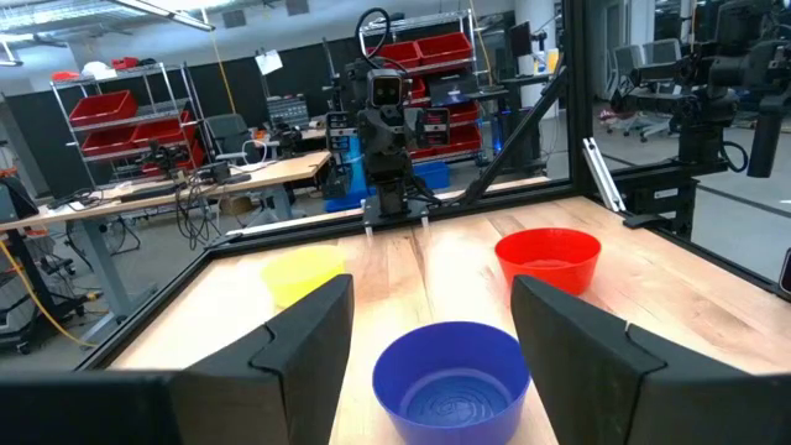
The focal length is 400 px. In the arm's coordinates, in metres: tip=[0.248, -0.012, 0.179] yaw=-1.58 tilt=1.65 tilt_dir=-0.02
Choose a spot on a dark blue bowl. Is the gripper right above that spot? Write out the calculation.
Dark blue bowl: pixel (451, 375)
Going straight down, the gripper lands: below the image
Error right in the image ~ 0.009 m
Error up in the image ~ 0.204 m
Image right, in the arm's axes = (cos(yaw), sin(yaw)) = (cos(-1.58), sin(-1.58)) = (-0.009, -1.000)
Image up, in the arm's axes = (-sin(yaw), cos(yaw)) = (1.000, -0.009)
Move = error right * image right + error up * image up = 0.009 * (-0.009, -1.000) + 0.204 * (1.000, -0.009) = (0.204, -0.011) m
New position = tip + move = (0.248, -0.012) + (0.204, -0.011) = (0.452, -0.023) m
Distance to move = sqrt(0.204**2 + (-0.011)**2) = 0.204 m
Lined up (within 0.02 m)? 0.204 >= 0.02, so no
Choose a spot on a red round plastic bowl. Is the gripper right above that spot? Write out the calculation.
Red round plastic bowl: pixel (548, 254)
Going straight down, the gripper lands: below the image
Error right in the image ~ 0.159 m
Error up in the image ~ 0.390 m
Image right, in the arm's axes = (cos(yaw), sin(yaw)) = (cos(-1.58), sin(-1.58)) = (-0.009, -1.000)
Image up, in the arm's axes = (-sin(yaw), cos(yaw)) = (1.000, -0.009)
Move = error right * image right + error up * image up = 0.159 * (-0.009, -1.000) + 0.390 * (1.000, -0.009) = (0.389, -0.163) m
New position = tip + move = (0.248, -0.012) + (0.389, -0.163) = (0.637, -0.175) m
Distance to move = sqrt(0.389**2 + (-0.163)**2) = 0.422 m
Lined up (within 0.02 m)? 0.422 >= 0.02, so no
